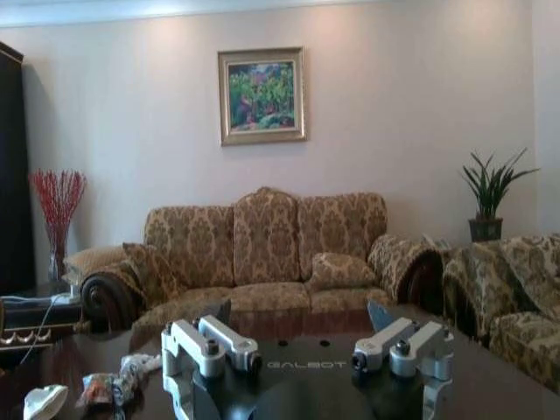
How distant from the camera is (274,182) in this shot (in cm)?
259.0

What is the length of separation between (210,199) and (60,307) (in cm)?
121.9

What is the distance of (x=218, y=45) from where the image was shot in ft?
8.48

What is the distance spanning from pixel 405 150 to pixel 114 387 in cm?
255.0

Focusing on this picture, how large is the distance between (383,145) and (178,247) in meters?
1.91

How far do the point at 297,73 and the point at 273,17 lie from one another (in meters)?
0.45

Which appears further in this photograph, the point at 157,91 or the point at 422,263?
the point at 157,91

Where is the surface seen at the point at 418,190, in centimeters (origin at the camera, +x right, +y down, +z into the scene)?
(124.1, -16.4, 259.5)

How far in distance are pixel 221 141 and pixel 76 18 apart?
1573 mm

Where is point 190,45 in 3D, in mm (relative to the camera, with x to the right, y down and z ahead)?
(-846, -1156, 2580)

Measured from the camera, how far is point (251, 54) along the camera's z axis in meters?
2.57

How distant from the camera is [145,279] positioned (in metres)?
1.82

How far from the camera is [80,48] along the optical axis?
8.430 feet

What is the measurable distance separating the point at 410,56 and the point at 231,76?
5.432 feet

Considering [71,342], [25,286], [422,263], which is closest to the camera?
[71,342]

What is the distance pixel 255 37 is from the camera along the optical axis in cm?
259.4

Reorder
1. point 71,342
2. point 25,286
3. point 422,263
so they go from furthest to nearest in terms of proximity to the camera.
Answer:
point 25,286, point 422,263, point 71,342

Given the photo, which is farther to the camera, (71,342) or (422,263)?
(422,263)

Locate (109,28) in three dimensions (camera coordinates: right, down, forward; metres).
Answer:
(-1.584, -1.272, 2.576)

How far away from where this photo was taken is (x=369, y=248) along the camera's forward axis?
2256 mm

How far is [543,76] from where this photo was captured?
8.446ft

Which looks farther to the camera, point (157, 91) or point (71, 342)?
point (157, 91)

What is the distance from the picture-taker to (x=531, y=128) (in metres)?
2.64
